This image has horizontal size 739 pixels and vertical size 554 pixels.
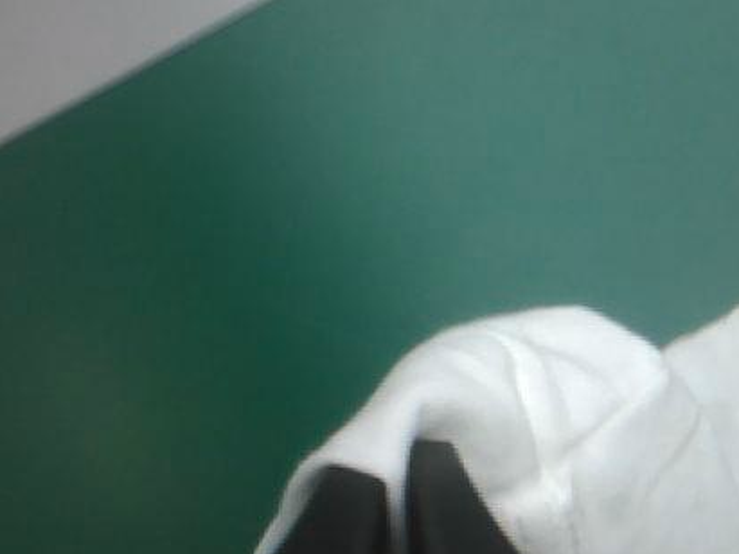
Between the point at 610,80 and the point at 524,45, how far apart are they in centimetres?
5.4

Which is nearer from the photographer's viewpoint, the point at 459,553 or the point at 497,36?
the point at 459,553

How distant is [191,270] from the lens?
0.492 metres

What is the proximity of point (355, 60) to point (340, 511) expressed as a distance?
45.1 cm

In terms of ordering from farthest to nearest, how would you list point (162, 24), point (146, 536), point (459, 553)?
1. point (162, 24)
2. point (146, 536)
3. point (459, 553)

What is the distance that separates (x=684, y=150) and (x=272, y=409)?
0.798 ft

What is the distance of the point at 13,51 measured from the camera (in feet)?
4.953

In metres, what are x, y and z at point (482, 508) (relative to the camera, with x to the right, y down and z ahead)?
(0.012, 0.025, 0.097)

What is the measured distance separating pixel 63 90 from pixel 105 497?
3.715 feet

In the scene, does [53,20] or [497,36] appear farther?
[53,20]

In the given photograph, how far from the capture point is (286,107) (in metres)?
0.520

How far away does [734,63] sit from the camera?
17.83 inches

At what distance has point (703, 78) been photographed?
1.490ft

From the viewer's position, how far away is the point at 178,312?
1.587 ft

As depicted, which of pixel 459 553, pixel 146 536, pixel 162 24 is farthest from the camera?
pixel 162 24

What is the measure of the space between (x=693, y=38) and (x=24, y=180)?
1.296 ft

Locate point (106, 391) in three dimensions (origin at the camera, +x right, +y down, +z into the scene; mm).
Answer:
(-138, 60, 476)

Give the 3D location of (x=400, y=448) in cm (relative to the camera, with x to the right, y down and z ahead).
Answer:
(0.4, 2.1, 11.1)

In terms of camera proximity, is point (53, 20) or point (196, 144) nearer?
point (196, 144)

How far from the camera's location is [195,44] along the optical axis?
1.835ft

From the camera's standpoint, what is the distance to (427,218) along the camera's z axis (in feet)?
1.528

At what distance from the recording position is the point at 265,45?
1.784 ft

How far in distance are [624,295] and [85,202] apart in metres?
0.314
